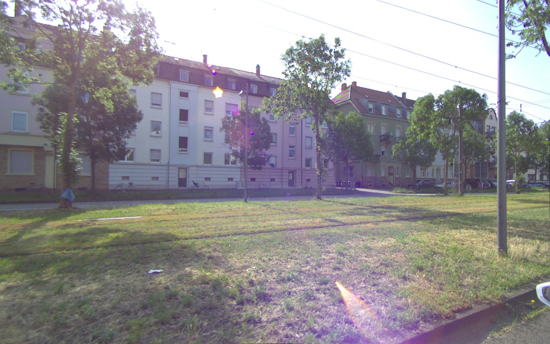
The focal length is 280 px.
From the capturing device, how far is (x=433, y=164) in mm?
57341

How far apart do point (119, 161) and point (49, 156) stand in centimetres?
584

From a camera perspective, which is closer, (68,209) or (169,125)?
(68,209)

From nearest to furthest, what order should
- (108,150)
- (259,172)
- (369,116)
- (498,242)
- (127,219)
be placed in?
(498,242) → (127,219) → (108,150) → (259,172) → (369,116)

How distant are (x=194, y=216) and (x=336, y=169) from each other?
45.2 meters

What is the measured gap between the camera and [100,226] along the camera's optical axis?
7.17 metres

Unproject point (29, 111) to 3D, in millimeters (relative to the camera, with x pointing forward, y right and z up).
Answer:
(25859, -22722, 5517)

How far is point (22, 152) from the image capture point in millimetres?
26348

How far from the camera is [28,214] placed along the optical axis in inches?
378

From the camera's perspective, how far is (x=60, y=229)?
682 cm

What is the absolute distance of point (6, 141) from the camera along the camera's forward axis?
2511 centimetres

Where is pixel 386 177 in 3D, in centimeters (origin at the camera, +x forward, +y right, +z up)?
(5043, 1950, -57)

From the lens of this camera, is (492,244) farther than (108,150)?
No

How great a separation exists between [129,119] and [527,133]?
126ft

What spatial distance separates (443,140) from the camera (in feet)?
72.7

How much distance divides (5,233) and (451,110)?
2639 centimetres

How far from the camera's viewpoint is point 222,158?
3576cm

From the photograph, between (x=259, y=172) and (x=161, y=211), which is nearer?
(x=161, y=211)

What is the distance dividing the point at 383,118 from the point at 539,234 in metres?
47.2

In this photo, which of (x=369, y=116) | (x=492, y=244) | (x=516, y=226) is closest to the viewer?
(x=492, y=244)

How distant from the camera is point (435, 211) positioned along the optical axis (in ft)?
35.5

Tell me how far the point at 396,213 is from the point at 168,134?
2856 cm

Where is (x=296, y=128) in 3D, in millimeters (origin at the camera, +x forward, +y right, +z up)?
(40886, 2788, 6314)
